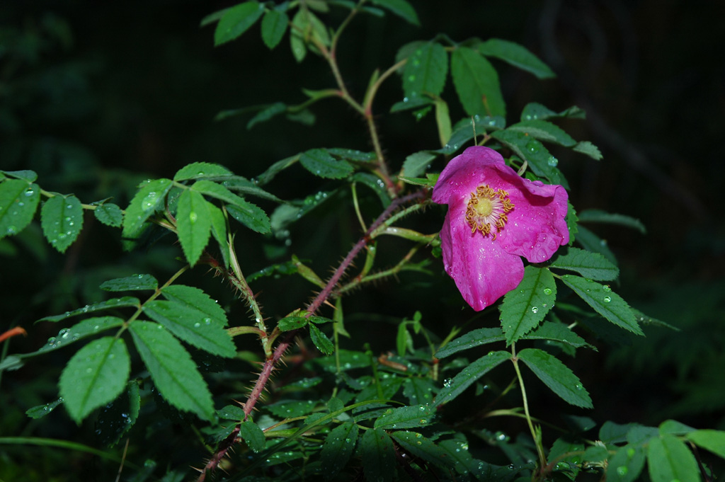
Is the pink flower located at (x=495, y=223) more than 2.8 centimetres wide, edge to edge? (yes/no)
Yes
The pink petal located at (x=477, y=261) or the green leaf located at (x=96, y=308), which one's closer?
The green leaf is nearer.
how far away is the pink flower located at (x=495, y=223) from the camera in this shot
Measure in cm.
It's 25.8 centimetres away.
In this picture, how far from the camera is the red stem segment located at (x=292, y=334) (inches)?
The red stem segment located at (x=292, y=334) sits about 9.3 inches away.
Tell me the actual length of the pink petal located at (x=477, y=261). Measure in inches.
It measures roughly 1.3 inches.
